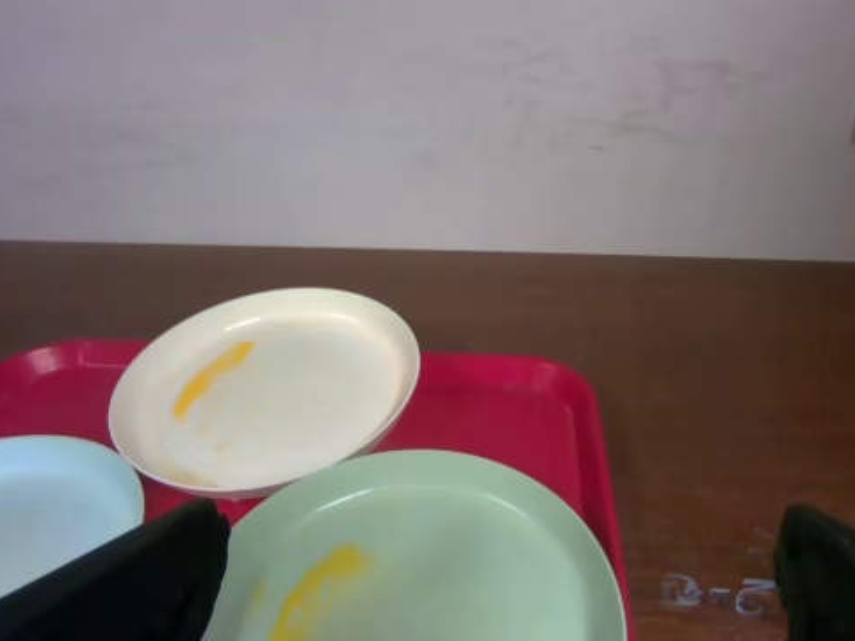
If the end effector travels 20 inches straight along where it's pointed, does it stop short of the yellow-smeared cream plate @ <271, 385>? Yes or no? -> No
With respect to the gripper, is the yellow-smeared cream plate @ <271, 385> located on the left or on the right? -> Left
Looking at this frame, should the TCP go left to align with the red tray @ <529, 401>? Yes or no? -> No
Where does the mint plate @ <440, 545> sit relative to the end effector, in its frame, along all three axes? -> Left 1.1 inches; down 6.0 inches; forward 5.6 inches
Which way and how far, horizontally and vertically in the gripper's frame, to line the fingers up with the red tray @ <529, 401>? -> Right 0.8 inches; down 5.7 inches
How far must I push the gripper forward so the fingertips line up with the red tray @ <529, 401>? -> 10.5 inches
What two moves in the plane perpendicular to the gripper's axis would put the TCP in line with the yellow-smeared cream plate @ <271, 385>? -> Left 6.1 inches; down 5.2 inches
